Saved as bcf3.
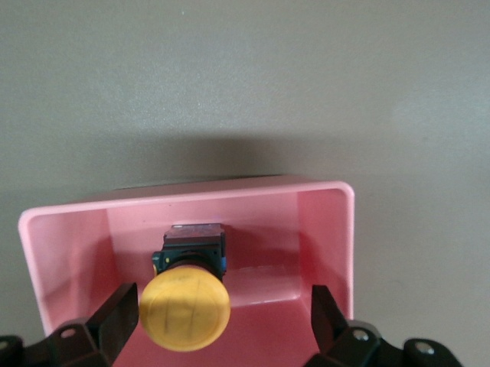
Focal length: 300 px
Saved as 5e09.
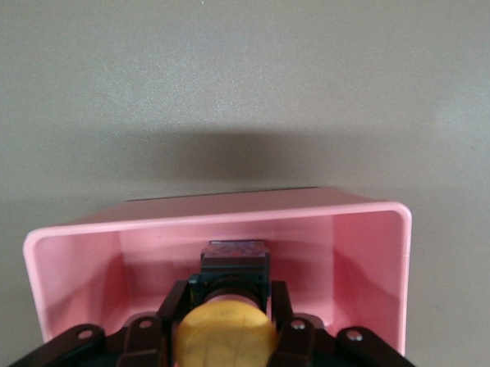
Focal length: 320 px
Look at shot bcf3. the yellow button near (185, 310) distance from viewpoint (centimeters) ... 11.9
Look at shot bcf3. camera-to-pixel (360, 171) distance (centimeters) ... 20.0
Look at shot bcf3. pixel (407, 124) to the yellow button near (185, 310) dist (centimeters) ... 17.9
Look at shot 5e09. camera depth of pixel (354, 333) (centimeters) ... 10.6
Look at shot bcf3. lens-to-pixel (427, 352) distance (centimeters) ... 9.3
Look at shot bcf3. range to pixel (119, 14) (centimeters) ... 17.0
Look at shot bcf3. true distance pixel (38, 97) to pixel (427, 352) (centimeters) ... 22.2
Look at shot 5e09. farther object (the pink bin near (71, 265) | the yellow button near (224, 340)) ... pink bin
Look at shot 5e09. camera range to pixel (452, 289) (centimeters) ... 20.3
